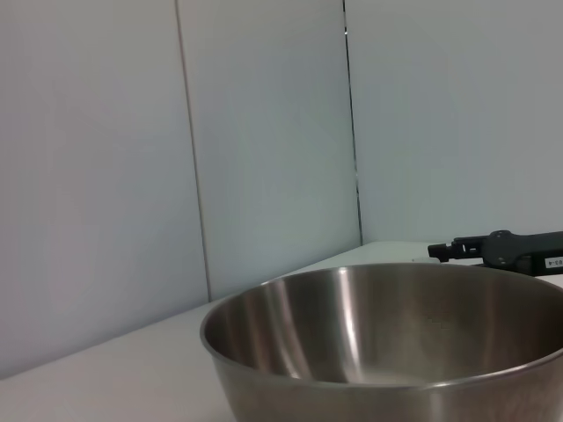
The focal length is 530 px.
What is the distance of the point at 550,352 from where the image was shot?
11.76 inches

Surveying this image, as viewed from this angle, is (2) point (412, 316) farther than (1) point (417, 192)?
No

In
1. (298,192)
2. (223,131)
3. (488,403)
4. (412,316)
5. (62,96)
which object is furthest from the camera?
(298,192)

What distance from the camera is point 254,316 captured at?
369mm

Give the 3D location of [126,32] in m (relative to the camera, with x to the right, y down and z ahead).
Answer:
(-0.166, -0.201, 0.602)

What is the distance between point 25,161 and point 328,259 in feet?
1.670

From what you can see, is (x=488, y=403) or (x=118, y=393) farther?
(x=118, y=393)

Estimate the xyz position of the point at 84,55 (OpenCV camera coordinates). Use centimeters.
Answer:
(-19.9, -16.4, 56.3)

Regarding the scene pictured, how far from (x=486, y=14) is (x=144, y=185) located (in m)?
0.576

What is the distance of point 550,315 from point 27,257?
451 mm

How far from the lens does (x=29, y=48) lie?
1.706ft

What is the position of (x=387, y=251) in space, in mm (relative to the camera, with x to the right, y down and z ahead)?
(188, 64, 903)

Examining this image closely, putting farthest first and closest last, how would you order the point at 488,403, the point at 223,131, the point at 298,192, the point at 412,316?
the point at 298,192, the point at 223,131, the point at 412,316, the point at 488,403

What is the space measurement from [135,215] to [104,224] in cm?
4.1

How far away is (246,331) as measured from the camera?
1.175 ft

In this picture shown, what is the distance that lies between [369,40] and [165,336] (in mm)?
643

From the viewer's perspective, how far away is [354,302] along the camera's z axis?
40.3 centimetres

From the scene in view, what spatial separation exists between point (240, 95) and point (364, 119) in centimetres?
31.8

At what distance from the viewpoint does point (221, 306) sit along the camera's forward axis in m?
0.344

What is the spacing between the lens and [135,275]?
2.012 feet

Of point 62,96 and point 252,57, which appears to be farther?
point 252,57

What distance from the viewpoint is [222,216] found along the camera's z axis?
0.719 metres

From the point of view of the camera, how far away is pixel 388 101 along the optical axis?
947 millimetres
